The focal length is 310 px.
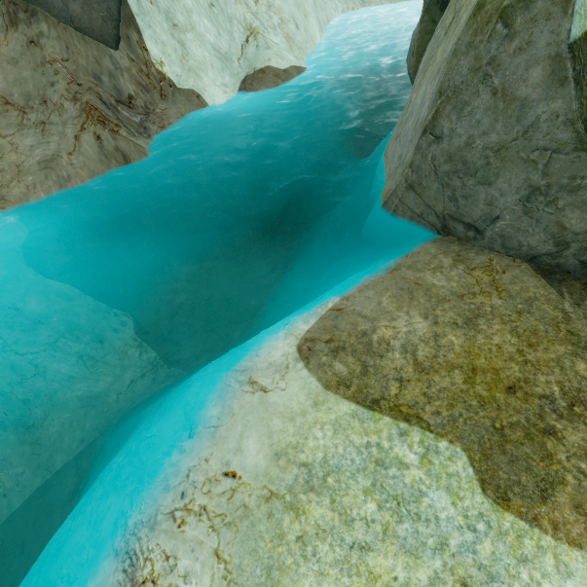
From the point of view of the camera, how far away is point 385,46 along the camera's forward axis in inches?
1122

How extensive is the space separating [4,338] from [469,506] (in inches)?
549

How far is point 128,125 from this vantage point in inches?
555

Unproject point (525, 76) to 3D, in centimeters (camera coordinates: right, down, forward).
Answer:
(407, -381, 553)

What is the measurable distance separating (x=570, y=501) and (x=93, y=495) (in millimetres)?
8010

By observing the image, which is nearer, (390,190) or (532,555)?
(532,555)

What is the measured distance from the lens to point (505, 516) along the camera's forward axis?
4.27 metres

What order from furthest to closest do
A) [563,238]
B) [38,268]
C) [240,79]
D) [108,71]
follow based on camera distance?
[240,79] → [108,71] → [38,268] → [563,238]

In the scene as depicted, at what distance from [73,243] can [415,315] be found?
13.3m

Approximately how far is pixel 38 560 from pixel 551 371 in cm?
988

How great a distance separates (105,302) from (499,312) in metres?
13.6

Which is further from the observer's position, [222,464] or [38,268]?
[38,268]

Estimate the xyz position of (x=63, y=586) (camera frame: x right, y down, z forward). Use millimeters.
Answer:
(-3635, 4641, 4864)

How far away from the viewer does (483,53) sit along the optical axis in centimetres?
569

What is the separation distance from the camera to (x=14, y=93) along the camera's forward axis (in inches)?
499

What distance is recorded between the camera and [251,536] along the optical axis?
4474mm

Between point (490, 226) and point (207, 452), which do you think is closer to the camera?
point (207, 452)

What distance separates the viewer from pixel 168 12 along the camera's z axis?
50.2ft

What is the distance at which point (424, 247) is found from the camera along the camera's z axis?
809 centimetres

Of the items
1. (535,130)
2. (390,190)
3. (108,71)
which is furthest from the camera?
(108,71)

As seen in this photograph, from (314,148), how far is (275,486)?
696 inches

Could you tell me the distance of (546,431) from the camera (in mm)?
4894

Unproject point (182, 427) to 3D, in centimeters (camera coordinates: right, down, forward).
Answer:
(-220, 266, 613)
